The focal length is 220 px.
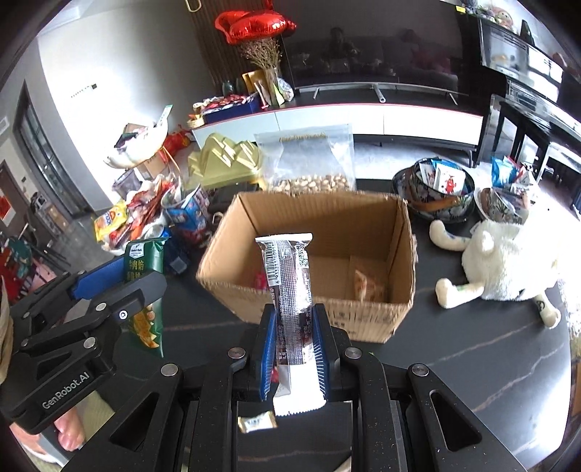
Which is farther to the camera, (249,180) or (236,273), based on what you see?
(249,180)

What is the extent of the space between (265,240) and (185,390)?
0.084 m

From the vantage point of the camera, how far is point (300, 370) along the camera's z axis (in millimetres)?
110

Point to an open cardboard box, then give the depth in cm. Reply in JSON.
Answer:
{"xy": [339, 275], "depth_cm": 36.6}

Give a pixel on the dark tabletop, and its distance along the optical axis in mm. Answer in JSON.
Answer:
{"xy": [472, 344], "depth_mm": 245}

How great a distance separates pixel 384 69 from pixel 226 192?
1.400 metres

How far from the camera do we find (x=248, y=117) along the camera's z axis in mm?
1214

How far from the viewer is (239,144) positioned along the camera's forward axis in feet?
1.491

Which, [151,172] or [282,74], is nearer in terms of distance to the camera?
[282,74]

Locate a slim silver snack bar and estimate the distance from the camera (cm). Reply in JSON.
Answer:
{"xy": [292, 309], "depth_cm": 11.4}

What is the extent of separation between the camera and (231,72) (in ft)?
4.133

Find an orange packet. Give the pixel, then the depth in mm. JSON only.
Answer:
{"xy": [366, 285], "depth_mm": 296}

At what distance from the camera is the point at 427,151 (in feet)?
4.069

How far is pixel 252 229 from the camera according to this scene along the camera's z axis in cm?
37.4

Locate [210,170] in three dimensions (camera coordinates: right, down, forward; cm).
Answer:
(-19.2, -18.4, 47.0)

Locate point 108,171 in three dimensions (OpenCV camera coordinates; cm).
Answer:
(-186.7, -79.9, 157.6)

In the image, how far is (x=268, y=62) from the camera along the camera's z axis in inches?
42.59

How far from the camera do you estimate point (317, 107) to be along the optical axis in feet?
3.634

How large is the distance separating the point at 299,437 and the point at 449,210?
0.479 meters

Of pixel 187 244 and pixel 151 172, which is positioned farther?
pixel 151 172

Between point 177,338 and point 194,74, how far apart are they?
3.665 metres
